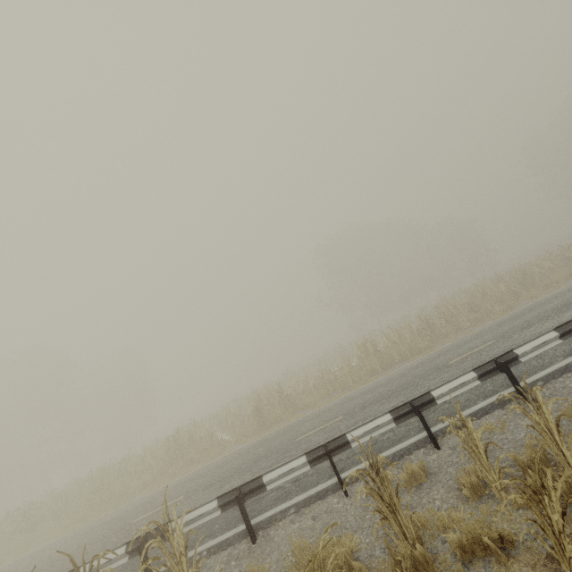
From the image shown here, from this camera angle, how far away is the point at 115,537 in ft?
28.3

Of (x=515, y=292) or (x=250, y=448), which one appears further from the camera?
(x=515, y=292)

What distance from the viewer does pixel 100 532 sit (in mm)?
9930

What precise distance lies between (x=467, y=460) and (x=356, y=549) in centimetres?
238

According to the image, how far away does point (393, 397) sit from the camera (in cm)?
915

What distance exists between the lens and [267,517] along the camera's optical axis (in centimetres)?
588

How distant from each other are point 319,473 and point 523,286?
20.4 m

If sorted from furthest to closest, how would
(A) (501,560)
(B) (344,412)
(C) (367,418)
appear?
(B) (344,412) > (C) (367,418) > (A) (501,560)

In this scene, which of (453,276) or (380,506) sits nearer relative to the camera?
(380,506)

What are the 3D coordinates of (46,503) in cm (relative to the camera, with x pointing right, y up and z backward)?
(-1330, -1210, -1591)

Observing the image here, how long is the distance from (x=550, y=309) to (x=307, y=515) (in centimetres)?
1104

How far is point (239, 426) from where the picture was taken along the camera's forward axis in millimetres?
17219

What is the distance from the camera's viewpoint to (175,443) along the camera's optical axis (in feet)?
53.0

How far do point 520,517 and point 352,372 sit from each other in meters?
12.7

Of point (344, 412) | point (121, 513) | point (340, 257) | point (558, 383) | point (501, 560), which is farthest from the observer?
point (340, 257)

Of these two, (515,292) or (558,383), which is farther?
(515,292)

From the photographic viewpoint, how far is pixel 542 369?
6.46 metres

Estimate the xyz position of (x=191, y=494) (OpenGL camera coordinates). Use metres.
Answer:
(-3.03, -6.70, -9.19)
